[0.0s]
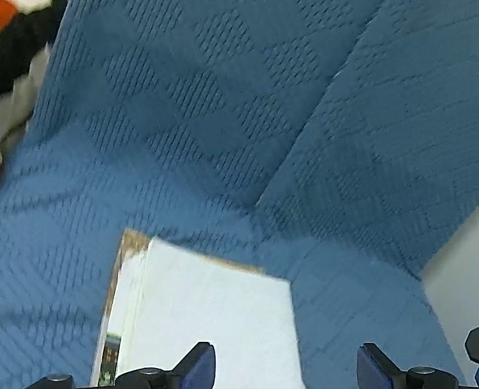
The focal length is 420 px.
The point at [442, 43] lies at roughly 51.1 cm from the camera.
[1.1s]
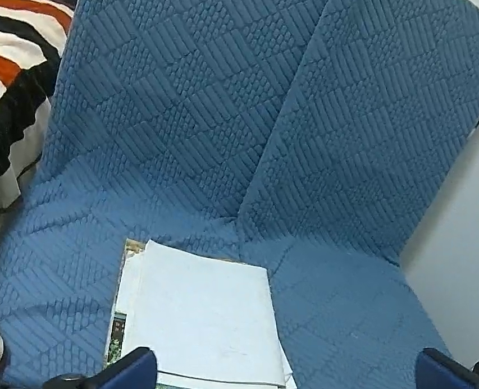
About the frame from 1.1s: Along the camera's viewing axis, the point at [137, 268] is 53.3 cm out.
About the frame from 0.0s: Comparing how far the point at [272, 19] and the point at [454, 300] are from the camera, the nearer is the point at [272, 19].
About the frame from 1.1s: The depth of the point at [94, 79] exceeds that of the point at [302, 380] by 9.9 cm.
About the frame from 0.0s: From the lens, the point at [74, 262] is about 45.7 cm away.
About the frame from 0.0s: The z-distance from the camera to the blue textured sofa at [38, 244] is 44.9 cm.
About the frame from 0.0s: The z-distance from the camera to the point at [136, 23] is 50.2 cm.
